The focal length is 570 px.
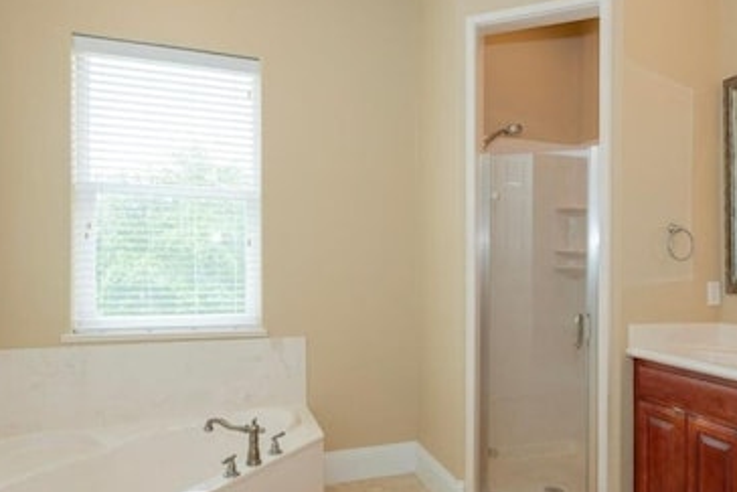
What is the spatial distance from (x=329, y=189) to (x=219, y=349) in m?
0.94

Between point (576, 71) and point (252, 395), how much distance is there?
261 centimetres

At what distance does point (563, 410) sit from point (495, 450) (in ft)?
1.23

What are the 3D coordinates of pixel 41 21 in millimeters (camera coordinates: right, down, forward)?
(-1200, -840, 2444)

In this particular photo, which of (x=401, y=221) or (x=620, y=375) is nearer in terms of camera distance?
(x=620, y=375)

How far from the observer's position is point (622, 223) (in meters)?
2.12

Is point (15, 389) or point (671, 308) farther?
point (15, 389)

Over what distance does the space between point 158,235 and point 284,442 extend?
3.61 feet

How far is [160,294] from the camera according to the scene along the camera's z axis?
2.77 metres

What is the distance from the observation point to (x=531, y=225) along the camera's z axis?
2.51 meters

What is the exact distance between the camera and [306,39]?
2.94m

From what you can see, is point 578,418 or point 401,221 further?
point 401,221

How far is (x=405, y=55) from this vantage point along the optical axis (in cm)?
307

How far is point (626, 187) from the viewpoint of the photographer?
83.7 inches

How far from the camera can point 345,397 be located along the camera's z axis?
2982mm

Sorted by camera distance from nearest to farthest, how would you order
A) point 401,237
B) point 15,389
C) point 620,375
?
1. point 620,375
2. point 15,389
3. point 401,237

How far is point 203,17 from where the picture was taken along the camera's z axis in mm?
2763

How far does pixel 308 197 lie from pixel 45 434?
148cm

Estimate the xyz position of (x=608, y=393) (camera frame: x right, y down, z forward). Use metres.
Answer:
(0.97, 0.60, 2.12)

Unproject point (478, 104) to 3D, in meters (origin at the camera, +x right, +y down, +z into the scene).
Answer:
(0.51, -0.63, 2.53)

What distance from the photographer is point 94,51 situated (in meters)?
2.65

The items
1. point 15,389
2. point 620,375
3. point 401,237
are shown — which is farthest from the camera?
point 401,237

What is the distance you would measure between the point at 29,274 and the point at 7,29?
0.93m
